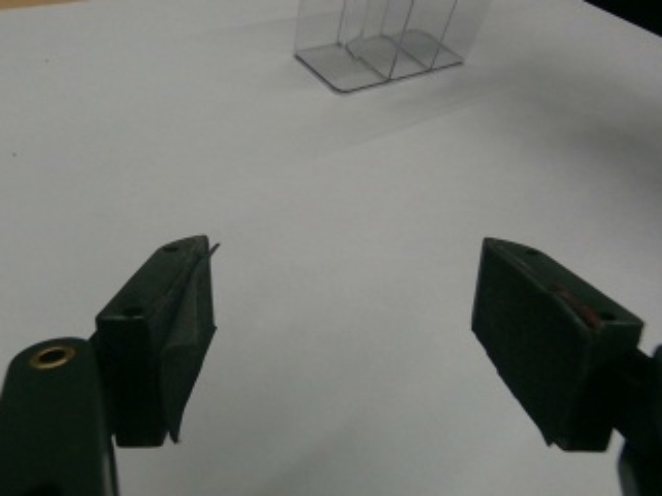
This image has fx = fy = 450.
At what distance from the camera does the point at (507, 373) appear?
roughly 90 millimeters
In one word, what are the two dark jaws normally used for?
Gripping
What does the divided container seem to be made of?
Transparent plastic
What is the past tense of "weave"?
The past tense of "weave" is usually "wove".
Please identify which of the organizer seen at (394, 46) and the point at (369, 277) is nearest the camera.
the point at (369, 277)
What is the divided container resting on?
The divided container is resting on a flat white surface.
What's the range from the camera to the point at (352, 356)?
roughly 176 millimeters
